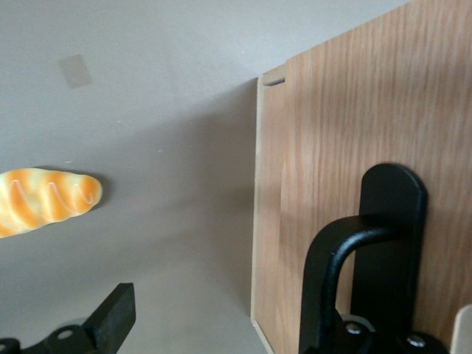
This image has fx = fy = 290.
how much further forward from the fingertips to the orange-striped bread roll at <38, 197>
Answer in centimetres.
11.7
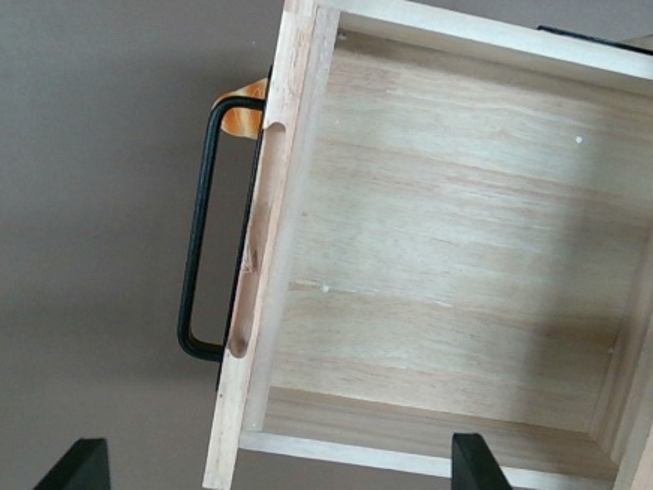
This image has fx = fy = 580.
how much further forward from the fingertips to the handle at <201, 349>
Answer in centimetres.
23.4
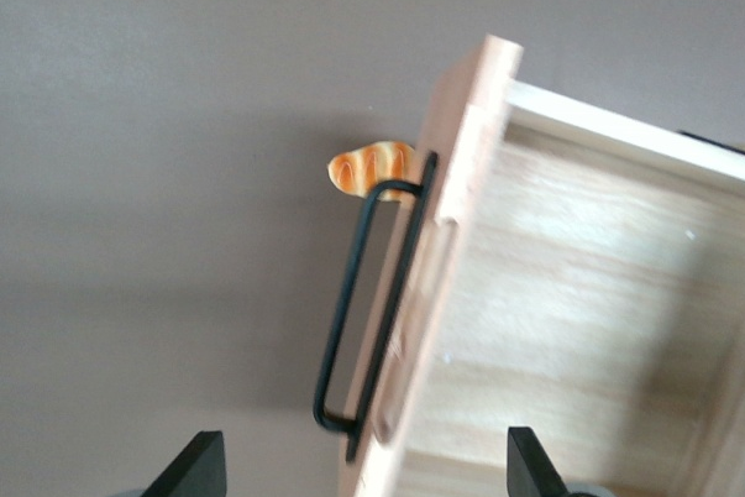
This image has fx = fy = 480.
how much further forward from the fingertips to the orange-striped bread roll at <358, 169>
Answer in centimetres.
35.4
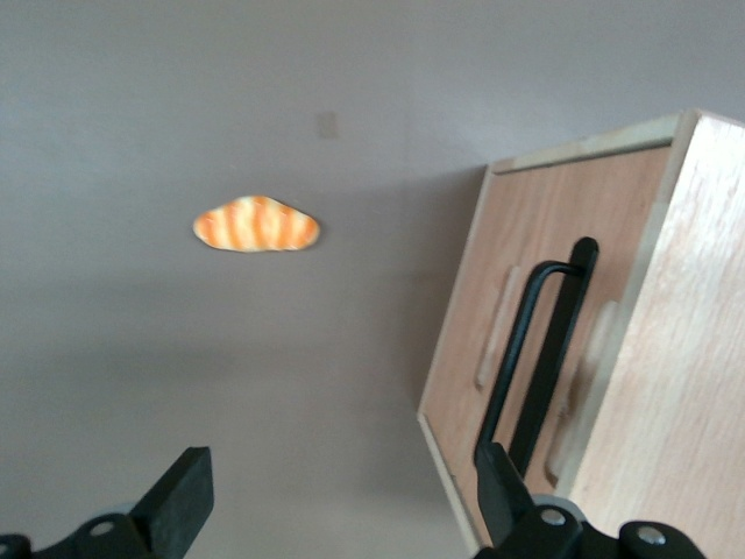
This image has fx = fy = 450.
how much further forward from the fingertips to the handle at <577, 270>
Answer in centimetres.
14.4
